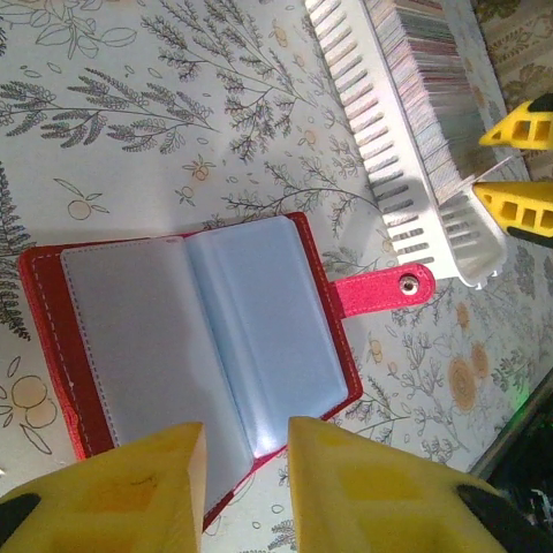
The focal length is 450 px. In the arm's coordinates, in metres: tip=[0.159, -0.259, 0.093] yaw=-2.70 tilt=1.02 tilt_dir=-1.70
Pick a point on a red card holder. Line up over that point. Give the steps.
Red card holder: at (408, 285)
Going straight down, the gripper lands at: (120, 441)
Gap right in the image ≈ 0.140 m
Gap up in the image ≈ 0.072 m
Image right, in the arm's axes = (cos(yaw), sin(yaw)) = (cos(-2.70), sin(-2.70)) = (-0.904, -0.427)
Image up, in the arm's axes = (-sin(yaw), cos(yaw)) = (0.427, -0.904)
Move = gap right · image right + gap up · image up = 0.140 · (-0.904, -0.427) + 0.072 · (0.427, -0.904) = (-0.096, -0.125) m
Goal = tip + move = (0.159, -0.259) + (-0.096, -0.125) = (0.063, -0.384) m
Length of the move = √((-0.096)² + (-0.125)²) = 0.158 m
Lined up before moving (within 0.02 m)? 0.158 ≥ 0.02, so no
